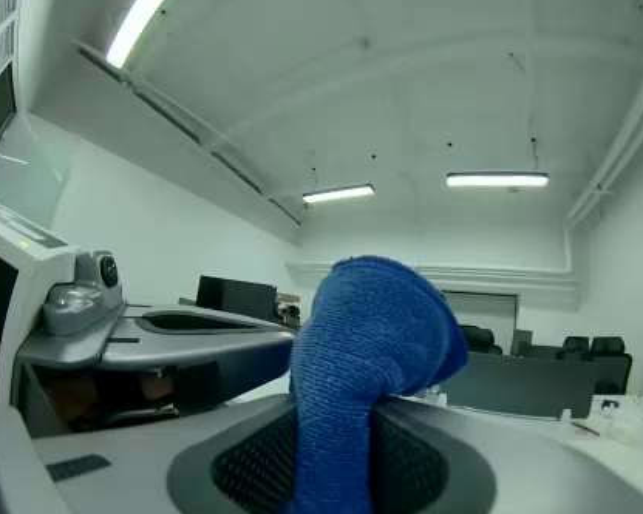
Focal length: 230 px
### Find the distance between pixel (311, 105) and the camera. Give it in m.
2.514 meters

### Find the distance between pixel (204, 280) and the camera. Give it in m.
1.467 meters

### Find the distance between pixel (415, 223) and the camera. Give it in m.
3.806 meters

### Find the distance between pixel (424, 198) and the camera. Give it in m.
3.727 meters

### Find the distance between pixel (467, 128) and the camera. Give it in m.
2.237 meters

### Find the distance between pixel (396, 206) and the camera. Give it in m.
4.060 meters

